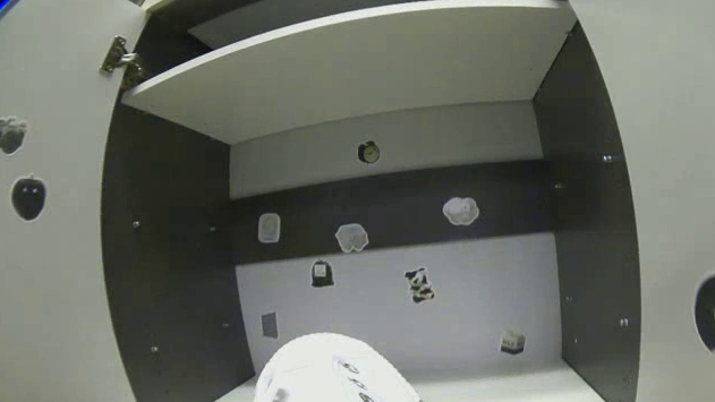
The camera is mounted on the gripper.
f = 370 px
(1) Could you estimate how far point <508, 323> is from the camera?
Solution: about 46.8 cm
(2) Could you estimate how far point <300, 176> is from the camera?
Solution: about 58.0 cm
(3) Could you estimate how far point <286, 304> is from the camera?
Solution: about 55.6 cm
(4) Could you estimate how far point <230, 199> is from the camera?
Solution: about 59.8 cm
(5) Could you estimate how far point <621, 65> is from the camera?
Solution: about 18.5 cm
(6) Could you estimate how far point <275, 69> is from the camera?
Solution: about 38.1 cm
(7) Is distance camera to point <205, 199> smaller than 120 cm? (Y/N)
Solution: Y
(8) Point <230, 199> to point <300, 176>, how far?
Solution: about 13.3 cm
